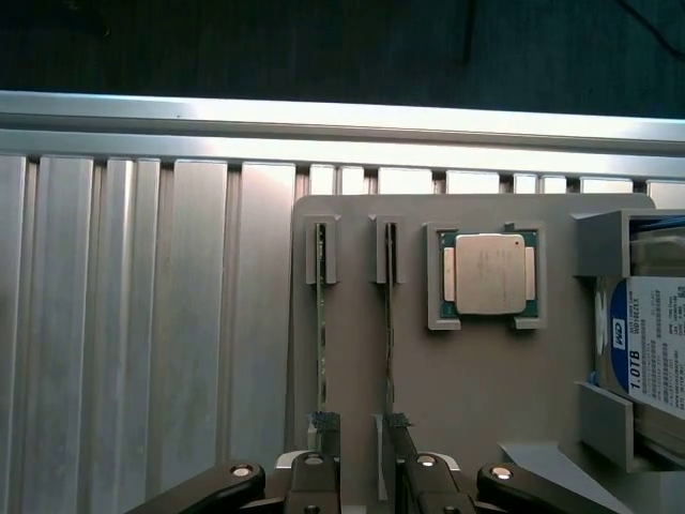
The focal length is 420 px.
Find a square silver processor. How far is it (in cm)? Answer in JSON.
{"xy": [488, 259], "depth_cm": 22.4}
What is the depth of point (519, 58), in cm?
112.7
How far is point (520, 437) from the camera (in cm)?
23.7
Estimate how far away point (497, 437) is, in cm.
23.6
